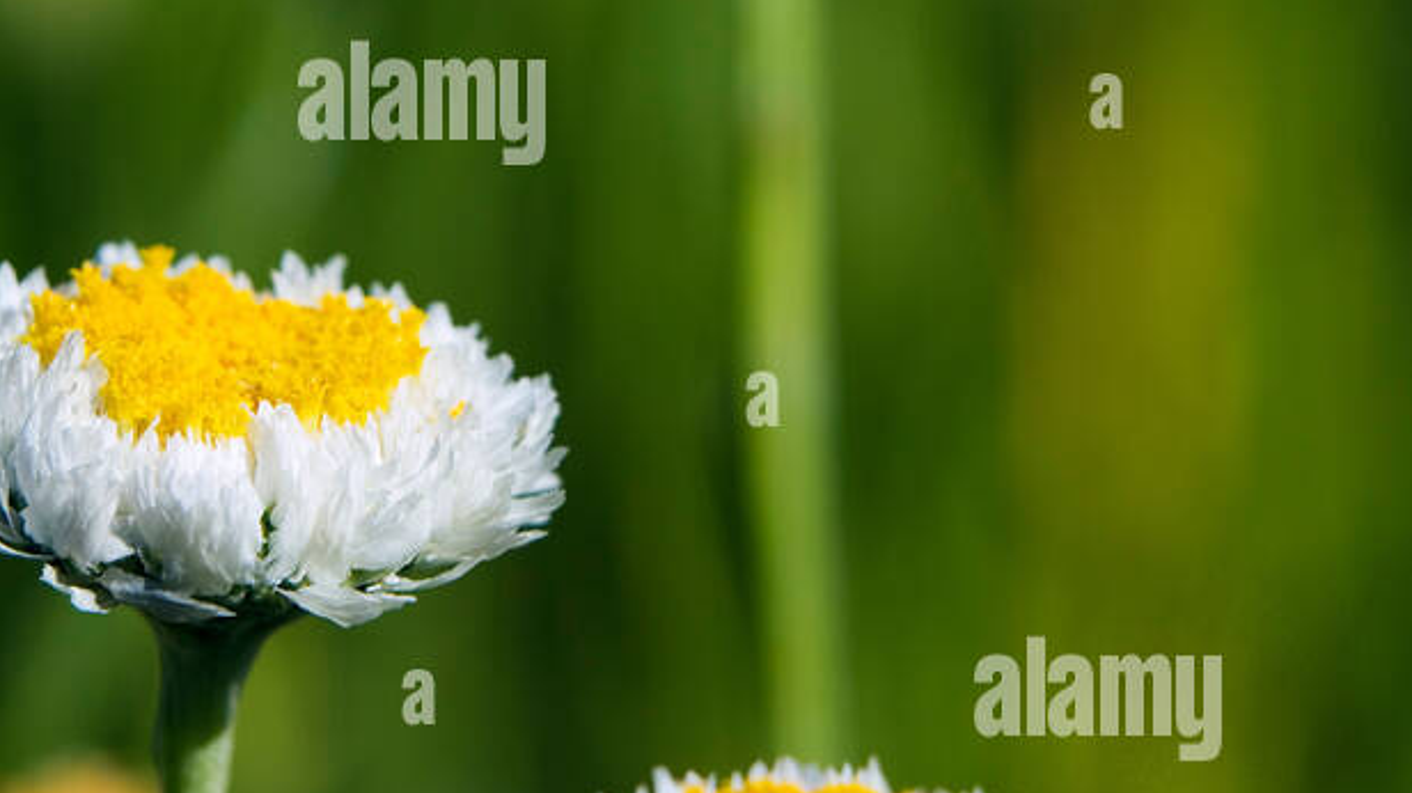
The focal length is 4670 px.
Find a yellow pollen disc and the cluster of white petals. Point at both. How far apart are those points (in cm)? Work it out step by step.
Yellow pollen disc: at (223, 347), depth ~ 17.9 cm
Cluster of white petals: at (232, 487), depth ~ 17.4 cm
Offset across the image ~ 0.5 cm
Depth offset = 17.9 - 17.4 = 0.5 cm
Distance = sqrt(offset across the image**2 + depth offset**2) = sqrt(0.5**2 + 0.5**2) = 0.7 cm
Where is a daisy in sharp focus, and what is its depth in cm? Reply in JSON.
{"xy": [218, 560], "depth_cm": 17.5}
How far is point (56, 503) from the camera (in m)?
0.174
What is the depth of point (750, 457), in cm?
25.0
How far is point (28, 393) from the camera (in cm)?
17.7
